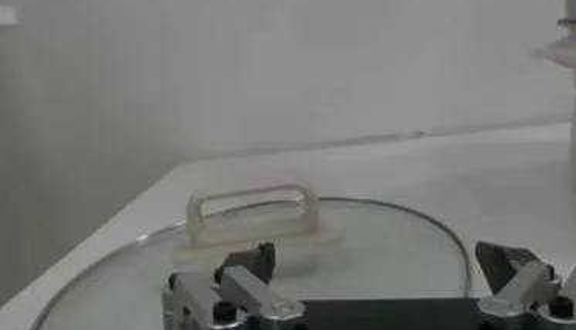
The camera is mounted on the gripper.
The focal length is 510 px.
point (104, 124) camera range: 0.73 metres.
point (332, 219) depth value: 0.45 metres.
point (337, 158) camera depth: 0.64 metres.
range point (77, 204) to point (104, 124): 0.13 metres.
measured depth of point (77, 204): 0.77 metres.
